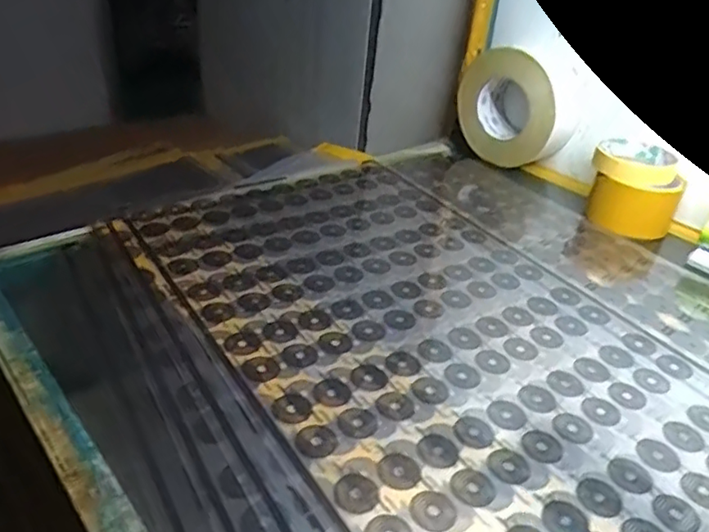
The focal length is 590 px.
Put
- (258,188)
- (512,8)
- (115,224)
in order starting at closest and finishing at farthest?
(115,224) < (258,188) < (512,8)

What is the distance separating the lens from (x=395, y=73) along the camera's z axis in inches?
41.09

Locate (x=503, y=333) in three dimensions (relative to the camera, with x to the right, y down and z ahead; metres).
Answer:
(0.116, 0.053, 0.462)

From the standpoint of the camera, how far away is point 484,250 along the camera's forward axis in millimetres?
571

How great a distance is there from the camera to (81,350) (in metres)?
0.459

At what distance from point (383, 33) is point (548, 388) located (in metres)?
0.770

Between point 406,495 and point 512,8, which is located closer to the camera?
point 406,495

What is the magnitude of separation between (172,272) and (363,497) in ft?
0.847

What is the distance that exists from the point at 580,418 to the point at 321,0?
0.867 m

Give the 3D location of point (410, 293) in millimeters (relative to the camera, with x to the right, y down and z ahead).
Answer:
(47, 23, 496)

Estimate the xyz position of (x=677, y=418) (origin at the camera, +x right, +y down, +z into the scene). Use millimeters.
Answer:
(217, 103, 399)

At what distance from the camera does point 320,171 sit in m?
0.694

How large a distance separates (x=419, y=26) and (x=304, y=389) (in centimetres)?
78.2

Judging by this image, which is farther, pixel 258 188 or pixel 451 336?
pixel 258 188

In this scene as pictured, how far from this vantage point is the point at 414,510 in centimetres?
31.8

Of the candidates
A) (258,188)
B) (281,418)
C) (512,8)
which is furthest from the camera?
(512,8)

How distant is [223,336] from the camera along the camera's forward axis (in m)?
0.426

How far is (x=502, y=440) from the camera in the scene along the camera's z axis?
0.368 metres

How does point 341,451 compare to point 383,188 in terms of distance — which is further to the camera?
point 383,188

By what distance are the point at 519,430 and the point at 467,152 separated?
0.502 meters

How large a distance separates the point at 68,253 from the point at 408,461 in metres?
0.365

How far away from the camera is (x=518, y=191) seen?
0.696 meters

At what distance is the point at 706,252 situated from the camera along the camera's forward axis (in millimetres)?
585
